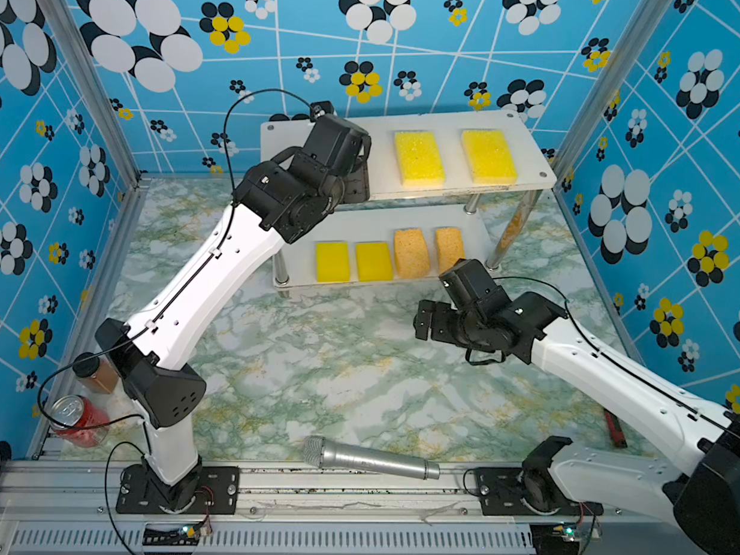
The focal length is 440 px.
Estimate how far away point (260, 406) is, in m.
0.846
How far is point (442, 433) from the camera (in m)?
0.813
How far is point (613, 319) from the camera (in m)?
1.007
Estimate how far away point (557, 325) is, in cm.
54.4
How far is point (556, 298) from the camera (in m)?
0.989
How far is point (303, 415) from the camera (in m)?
0.837
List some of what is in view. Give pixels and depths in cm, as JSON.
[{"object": "yellow sponge", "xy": [331, 258], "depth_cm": 97.2}]
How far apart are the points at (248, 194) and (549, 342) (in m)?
0.397
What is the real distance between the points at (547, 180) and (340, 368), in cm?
52.3
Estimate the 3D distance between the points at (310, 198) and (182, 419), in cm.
29.3
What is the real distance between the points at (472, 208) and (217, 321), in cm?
64.7
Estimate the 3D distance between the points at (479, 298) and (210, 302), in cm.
37.8
